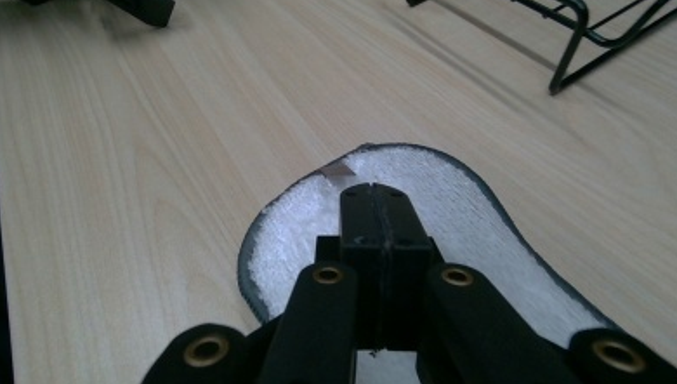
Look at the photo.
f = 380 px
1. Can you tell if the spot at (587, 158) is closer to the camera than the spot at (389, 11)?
Yes.
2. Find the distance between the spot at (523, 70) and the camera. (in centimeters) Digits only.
19.2
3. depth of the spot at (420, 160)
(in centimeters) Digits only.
15.2
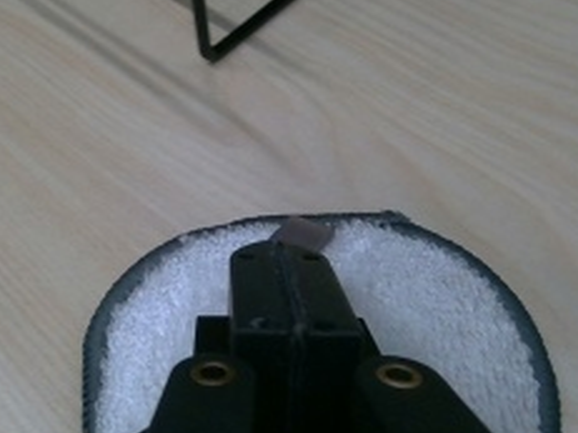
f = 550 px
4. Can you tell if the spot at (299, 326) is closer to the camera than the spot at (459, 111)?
Yes.
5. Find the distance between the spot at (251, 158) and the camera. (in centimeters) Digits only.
15.8
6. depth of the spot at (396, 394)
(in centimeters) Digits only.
6.7
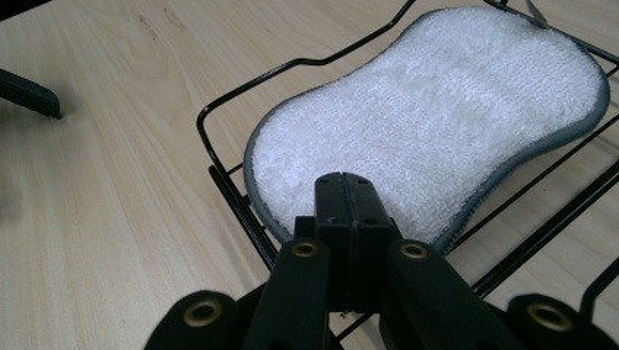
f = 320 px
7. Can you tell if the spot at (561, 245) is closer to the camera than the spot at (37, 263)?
Yes.
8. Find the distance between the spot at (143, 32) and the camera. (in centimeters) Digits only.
28.9
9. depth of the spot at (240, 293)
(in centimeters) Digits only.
15.5
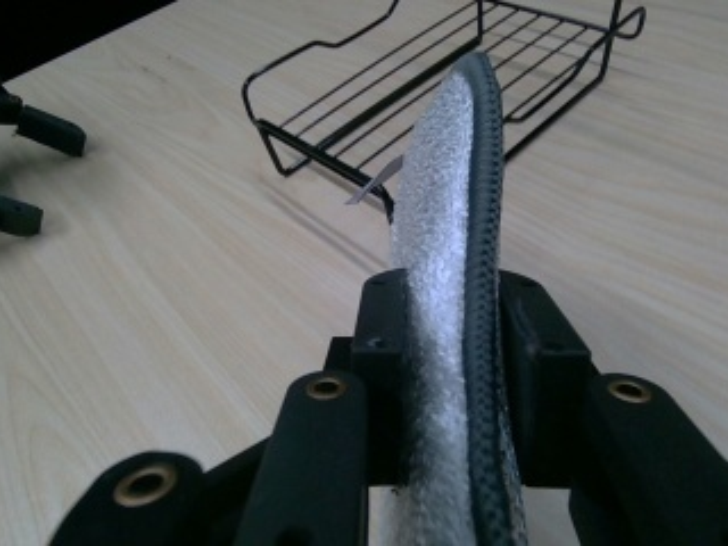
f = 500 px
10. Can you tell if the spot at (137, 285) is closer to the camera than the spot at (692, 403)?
No.
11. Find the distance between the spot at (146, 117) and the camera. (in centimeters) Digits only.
40.5
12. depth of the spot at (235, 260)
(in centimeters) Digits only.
28.2
